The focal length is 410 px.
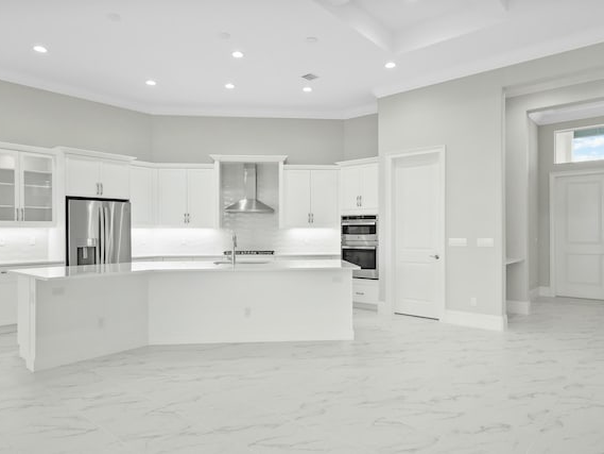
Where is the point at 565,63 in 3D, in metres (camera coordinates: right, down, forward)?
(2.94, -1.82, 4.59)

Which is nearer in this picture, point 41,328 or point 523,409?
point 523,409

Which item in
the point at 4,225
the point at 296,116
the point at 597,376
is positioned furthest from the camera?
the point at 296,116

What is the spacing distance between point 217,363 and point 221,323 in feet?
2.47

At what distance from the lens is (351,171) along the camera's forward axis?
6.72 metres

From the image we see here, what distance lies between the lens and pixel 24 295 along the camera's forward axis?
155 inches

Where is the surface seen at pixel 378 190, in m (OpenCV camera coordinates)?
(1.15, -0.54, 6.24)

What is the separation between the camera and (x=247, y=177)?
24.4 feet

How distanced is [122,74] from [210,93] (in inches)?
50.7

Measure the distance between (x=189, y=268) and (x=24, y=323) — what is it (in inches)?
61.9

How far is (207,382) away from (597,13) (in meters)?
4.99

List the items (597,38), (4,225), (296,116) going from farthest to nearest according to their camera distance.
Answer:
(296,116), (4,225), (597,38)

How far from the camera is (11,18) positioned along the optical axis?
4147 mm

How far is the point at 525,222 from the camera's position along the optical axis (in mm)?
6308

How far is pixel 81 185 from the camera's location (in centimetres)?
581

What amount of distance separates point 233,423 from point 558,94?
6.02 meters

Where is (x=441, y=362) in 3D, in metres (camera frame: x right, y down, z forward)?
(1.32, 1.28, 3.91)

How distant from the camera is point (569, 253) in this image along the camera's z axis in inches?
298

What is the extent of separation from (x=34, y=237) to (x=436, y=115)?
5.75 m

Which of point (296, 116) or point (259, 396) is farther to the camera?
point (296, 116)

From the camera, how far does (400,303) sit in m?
6.05

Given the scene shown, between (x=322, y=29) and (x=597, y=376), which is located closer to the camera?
(x=597, y=376)

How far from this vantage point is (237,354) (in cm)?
417
